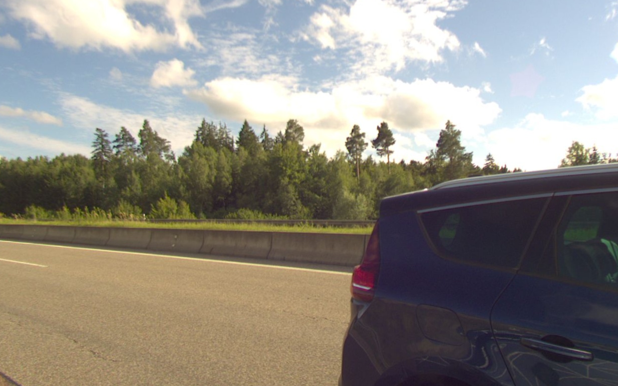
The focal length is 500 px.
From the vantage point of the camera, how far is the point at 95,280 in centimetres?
1119

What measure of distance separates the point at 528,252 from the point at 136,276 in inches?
402

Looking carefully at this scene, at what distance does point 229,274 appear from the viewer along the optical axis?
460 inches

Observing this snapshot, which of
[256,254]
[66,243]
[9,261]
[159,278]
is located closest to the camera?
[159,278]

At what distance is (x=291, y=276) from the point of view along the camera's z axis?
11140 millimetres

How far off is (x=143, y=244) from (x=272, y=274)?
10363 mm

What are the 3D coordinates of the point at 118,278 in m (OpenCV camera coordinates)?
(-4.27, 1.85, 11.32)

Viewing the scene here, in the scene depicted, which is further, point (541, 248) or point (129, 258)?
point (129, 258)

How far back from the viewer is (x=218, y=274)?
11.6 m

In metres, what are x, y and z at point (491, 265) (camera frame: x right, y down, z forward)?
(0.71, 0.27, 1.92)

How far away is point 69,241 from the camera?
24675mm

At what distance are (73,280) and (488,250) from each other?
36.6 ft

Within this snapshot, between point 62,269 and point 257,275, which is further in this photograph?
point 62,269

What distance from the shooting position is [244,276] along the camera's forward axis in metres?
11.2

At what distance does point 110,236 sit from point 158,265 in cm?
918

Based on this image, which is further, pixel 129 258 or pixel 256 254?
pixel 129 258

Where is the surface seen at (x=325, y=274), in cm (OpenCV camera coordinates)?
(37, 177, 1112)

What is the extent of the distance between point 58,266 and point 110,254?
3627 mm

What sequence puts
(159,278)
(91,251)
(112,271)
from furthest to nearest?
(91,251)
(112,271)
(159,278)

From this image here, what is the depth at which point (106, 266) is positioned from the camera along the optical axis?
13992mm

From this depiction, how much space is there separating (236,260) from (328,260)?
3.29 meters

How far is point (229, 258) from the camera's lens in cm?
1578

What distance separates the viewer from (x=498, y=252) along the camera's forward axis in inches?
79.8
